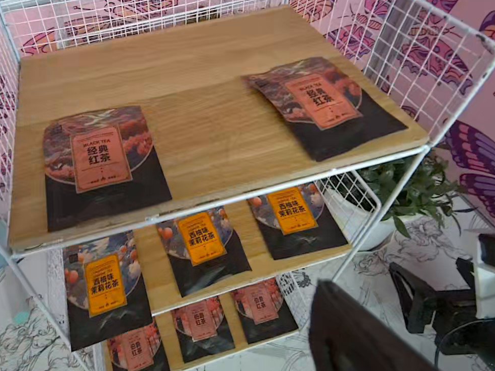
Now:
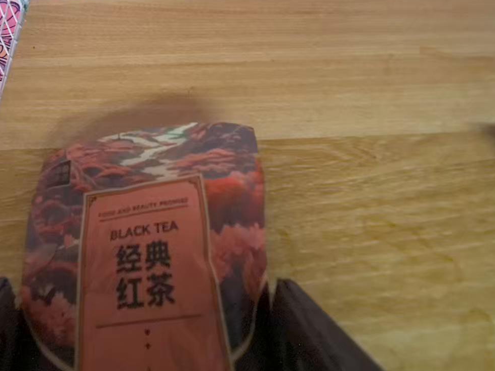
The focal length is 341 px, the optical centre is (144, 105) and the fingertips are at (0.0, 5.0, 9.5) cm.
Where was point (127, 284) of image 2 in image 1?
[92, 157]
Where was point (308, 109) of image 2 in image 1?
[169, 83]
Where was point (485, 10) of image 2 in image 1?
[254, 27]
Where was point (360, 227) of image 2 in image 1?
[187, 120]
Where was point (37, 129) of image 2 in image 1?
[41, 115]
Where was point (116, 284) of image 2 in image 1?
[88, 158]
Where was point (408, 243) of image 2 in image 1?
[204, 122]
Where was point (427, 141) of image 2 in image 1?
[217, 86]
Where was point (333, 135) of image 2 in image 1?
[179, 91]
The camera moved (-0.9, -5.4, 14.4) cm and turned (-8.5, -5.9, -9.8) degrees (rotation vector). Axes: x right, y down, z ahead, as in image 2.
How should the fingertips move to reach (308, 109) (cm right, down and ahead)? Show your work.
In image 1: (169, 83)
Lens distortion: small
With the camera's turn undone = (169, 83) rotated by (8.5, 5.9, 9.8) degrees = (213, 39)
Parallax in x = 213 - 308 = -95 px
Pixels from centre = 213 - 144 = 69 px
Depth = (focal length * move right - pixels from centre * move ahead) / parallax = (341 * (-0.9) - 69 * 14.4) / (-95) = (-306.9 - 993.6) / (-95) = -1300.5 / (-95) = 13.7 cm
Right of the camera = (x - centre x) * depth / focal length = (308 - 144) * 13.7 / 341 = 6.6 cm
Down from the camera = (y - centre y) * depth / focal length = (109 - 105) * 13.7 / 341 = 0.2 cm
Offset = (right, down, depth) - fingertips = (6.6, 0.2, 13.7) - (0.0, 5.0, 9.5) = (6.6, -4.8, 4.2) cm
Between the fingers? no
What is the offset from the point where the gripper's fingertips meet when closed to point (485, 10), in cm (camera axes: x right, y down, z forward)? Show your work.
In image 1: (254, 27)
Lens distortion: small
With the camera's turn undone = (254, 27) rotated by (8.5, 5.9, 9.8) degrees = (317, -8)
Parallax in x = 317 - 485 = -168 px
Pixels from centre = 317 - 144 = 173 px
Depth = (focal length * move right - pixels from centre * move ahead) / parallax = (341 * (-0.9) - 173 * 14.4) / (-168) = (-306.9 - 2491.2) / (-168) = -2798.1 / (-168) = 16.7 cm
Right of the camera: about 16.8 cm
Down from the camera: about -4.4 cm
Offset = (right, down, depth) - fingertips = (16.8, -4.4, 16.7) - (0.0, 5.0, 9.5) = (16.8, -9.4, 7.2) cm
Between the fingers? no
